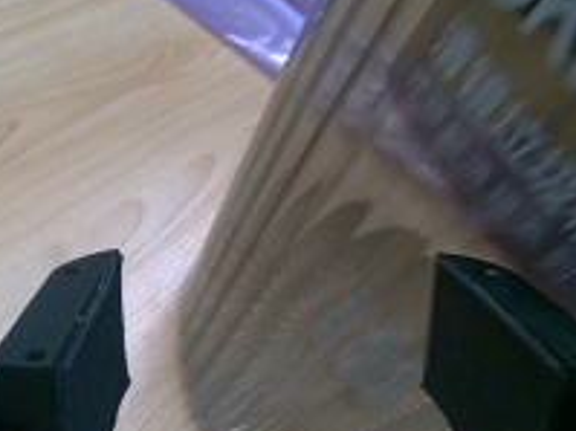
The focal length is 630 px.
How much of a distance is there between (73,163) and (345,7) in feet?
0.578

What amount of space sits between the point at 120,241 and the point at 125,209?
0.017m

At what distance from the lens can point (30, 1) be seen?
0.317 meters

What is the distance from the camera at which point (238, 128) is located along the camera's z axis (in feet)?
1.068

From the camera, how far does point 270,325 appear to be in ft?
0.587

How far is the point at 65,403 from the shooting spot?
0.068 m

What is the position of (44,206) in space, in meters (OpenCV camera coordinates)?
(-0.102, -0.004, 0.254)

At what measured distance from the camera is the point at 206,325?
214 millimetres

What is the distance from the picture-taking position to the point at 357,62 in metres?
0.130

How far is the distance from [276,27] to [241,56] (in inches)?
1.46

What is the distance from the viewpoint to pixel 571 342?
0.254ft

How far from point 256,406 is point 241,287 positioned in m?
0.041

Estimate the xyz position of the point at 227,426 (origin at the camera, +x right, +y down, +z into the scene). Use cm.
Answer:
(-2.2, 7.5, 21.7)

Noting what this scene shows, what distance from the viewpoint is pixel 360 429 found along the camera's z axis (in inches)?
6.62

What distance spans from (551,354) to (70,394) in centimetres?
5.6

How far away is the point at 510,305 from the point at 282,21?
0.329 m

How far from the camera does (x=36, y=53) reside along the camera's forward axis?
299 millimetres

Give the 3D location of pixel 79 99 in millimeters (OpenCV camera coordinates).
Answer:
(-99, -55, 293)
